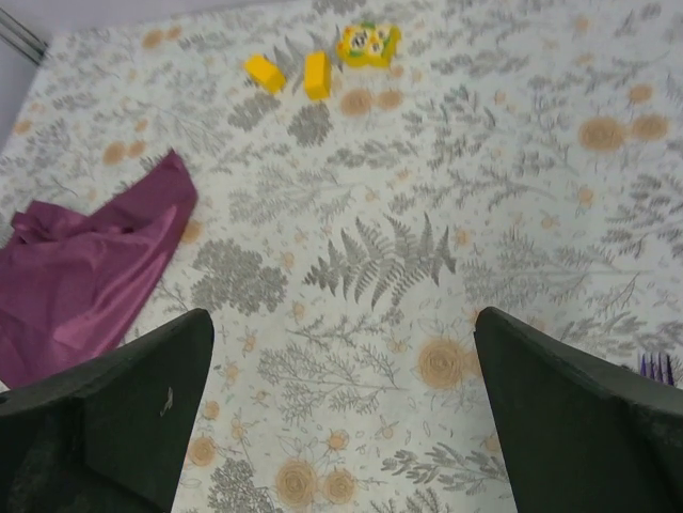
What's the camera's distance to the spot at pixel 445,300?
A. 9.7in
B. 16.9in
B
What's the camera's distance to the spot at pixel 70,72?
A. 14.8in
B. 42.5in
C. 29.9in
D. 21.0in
C
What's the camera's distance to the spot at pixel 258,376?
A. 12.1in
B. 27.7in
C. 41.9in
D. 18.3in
D
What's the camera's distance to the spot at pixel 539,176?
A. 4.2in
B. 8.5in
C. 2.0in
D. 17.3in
D
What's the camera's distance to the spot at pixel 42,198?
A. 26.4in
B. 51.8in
A
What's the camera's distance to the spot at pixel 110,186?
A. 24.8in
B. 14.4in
A
